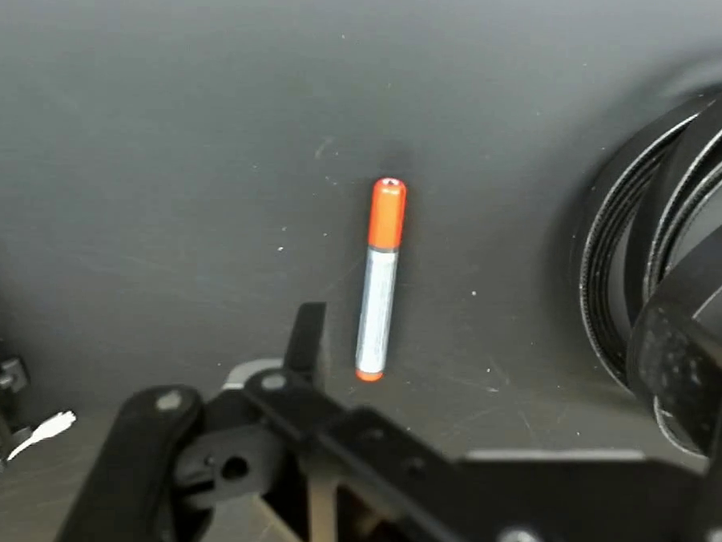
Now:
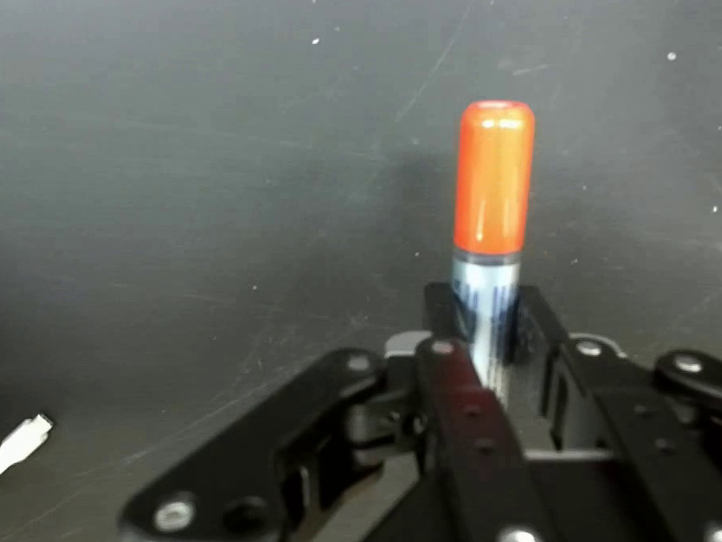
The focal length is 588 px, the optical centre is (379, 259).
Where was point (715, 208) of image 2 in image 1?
[488, 370]
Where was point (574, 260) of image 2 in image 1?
[407, 381]
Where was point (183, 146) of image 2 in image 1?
[191, 284]
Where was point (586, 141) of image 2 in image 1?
[422, 324]
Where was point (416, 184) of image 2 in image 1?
[323, 328]
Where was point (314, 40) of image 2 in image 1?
[278, 248]
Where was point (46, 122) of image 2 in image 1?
[111, 257]
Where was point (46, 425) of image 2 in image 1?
[72, 418]
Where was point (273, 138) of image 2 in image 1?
[245, 290]
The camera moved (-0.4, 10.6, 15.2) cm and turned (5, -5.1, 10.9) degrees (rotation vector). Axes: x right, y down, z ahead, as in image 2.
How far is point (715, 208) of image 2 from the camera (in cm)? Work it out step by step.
Same point in image 1: (488, 370)
Lens distortion: small
Without the rotation = (488, 370) rotated by (-5, 5.1, -10.9) degrees = (571, 398)
Shift in y = 398 - 208 = 190 px
Pixels from centre = 398 - 259 = 139 px
Depth = (focal length × move down - pixels from centre × move ahead) / shift = (588 × 10.6 - 139 × 15.2) / 190 = (6232.8 - 2112.8) / 190 = 4120 / 190 = 21.7 cm
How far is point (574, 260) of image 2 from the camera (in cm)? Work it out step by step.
Same point in image 1: (407, 381)
Lens distortion: small
Without the rotation = (407, 381) rotated by (-5, 5.1, -10.9) degrees = (489, 424)
Shift in y = 424 - 260 = 164 px
Pixels from centre = 424 - 259 = 165 px
Depth = (focal length × move down - pixels from centre × move ahead) / shift = (588 × 10.6 - 165 × 15.2) / 164 = (6232.8 - 2508) / 164 = 3724.8 / 164 = 22.7 cm
